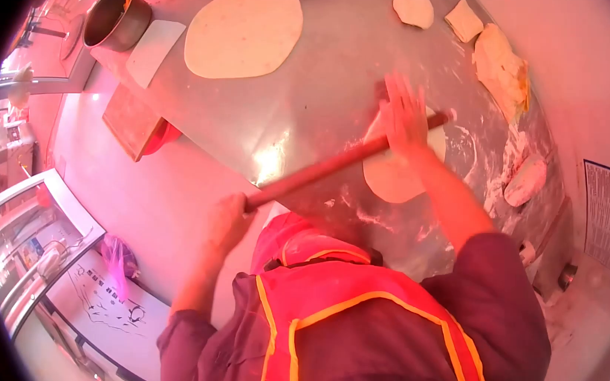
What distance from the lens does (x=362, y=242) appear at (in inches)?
19.94

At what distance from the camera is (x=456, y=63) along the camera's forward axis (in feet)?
1.271

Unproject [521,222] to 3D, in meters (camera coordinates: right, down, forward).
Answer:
(0.775, 0.117, 0.539)

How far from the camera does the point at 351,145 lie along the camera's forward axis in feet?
1.424

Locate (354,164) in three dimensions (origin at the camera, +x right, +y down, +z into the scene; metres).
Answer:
(0.098, -0.051, 0.447)

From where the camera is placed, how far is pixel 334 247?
1.443 feet

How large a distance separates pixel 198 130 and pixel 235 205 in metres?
0.169

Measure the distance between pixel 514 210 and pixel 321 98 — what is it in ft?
2.386

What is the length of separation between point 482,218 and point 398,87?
276 mm

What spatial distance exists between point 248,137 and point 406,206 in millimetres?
371

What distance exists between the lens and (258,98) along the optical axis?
1.300ft

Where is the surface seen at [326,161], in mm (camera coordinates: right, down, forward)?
(42, -56, 443)

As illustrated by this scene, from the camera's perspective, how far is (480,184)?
48.6 centimetres

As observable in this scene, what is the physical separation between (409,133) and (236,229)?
1.148ft

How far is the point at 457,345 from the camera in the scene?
0.446ft

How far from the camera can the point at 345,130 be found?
0.431 meters

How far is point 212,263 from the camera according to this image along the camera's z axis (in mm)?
335
